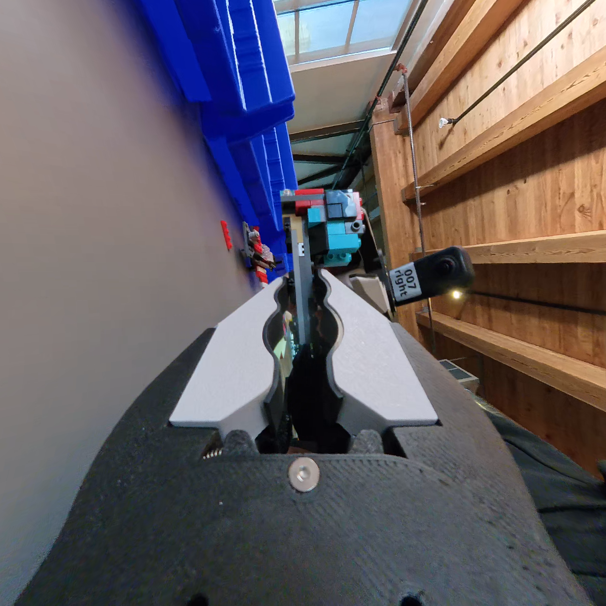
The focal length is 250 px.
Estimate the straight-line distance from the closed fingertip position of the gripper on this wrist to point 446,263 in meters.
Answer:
0.19

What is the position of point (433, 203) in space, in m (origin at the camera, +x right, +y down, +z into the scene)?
(2.258, -1.718, 4.399)

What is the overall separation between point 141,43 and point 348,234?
0.20 meters

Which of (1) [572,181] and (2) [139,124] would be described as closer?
(2) [139,124]

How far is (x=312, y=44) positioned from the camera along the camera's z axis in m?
3.29

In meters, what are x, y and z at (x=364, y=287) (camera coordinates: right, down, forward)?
(0.040, -0.010, 0.165)

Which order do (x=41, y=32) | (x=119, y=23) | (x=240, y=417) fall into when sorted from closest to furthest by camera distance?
(x=240, y=417) < (x=41, y=32) < (x=119, y=23)

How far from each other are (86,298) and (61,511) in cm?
6.2

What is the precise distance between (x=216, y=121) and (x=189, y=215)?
15.3 centimetres

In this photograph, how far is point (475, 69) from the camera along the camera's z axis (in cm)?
305.3

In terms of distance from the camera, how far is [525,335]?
302.9cm

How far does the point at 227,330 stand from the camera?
0.09 m

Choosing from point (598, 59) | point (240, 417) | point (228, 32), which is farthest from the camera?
point (598, 59)

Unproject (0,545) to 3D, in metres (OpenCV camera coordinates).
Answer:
(-0.065, 0.052, 0.055)

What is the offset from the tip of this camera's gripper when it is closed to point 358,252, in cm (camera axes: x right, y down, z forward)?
(5.3, -3.2, 8.9)

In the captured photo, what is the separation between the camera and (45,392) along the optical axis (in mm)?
70

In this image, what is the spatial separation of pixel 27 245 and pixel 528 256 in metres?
3.34

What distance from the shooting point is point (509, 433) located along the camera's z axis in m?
0.33

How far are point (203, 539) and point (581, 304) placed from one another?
3506 mm

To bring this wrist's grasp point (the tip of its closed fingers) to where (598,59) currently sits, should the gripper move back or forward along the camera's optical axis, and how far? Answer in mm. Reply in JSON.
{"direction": "forward", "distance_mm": 1552}

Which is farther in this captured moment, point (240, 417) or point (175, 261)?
point (175, 261)

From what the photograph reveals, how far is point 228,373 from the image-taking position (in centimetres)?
7.6

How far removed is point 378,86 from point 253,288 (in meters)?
5.36

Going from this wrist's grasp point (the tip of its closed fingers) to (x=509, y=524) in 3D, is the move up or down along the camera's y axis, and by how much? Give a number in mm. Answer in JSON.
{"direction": "down", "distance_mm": 57}

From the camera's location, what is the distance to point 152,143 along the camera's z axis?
0.16 metres

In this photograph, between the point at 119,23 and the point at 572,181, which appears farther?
the point at 572,181

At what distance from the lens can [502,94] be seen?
277.2 centimetres
